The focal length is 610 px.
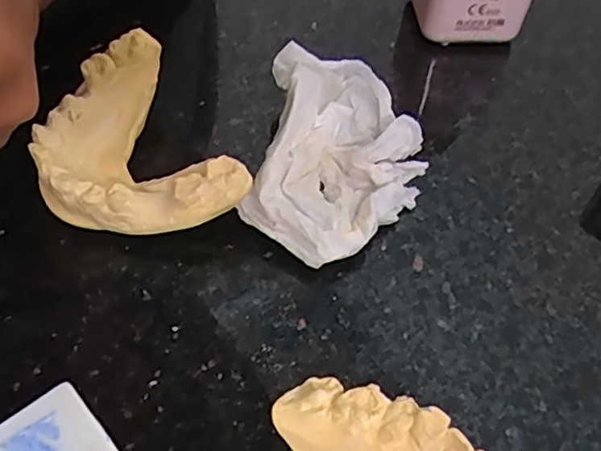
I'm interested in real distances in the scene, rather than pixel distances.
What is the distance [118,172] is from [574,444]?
0.149 metres

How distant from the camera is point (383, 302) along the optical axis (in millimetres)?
174

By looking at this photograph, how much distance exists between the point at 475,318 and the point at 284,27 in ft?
0.471

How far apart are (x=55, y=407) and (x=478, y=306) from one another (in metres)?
0.114

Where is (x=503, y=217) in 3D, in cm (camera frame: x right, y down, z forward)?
(6.6, -0.2, 19.7)

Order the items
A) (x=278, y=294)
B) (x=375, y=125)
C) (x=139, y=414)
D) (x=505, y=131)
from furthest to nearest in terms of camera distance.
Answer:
(x=505, y=131), (x=375, y=125), (x=278, y=294), (x=139, y=414)

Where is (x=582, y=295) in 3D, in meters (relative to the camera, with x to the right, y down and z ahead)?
(0.083, 0.021, 0.180)

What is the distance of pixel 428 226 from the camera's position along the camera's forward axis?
19.2 centimetres

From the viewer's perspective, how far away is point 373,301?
174mm

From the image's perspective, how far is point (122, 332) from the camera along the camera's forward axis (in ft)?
0.540

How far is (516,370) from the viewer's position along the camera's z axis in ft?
0.537

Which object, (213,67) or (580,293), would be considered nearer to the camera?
(580,293)

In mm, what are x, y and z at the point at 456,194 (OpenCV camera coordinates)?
(51, -10, 200)

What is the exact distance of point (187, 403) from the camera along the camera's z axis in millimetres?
154

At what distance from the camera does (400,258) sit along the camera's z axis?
18.5 centimetres

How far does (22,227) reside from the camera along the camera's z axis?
18.3cm

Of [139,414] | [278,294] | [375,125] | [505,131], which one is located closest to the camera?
[139,414]

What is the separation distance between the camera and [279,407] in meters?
0.154

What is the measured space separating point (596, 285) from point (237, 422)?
0.372 feet

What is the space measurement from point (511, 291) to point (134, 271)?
0.364 ft

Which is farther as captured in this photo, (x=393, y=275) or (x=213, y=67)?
(x=213, y=67)

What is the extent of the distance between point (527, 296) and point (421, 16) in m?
0.126

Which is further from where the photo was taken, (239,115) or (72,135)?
(239,115)
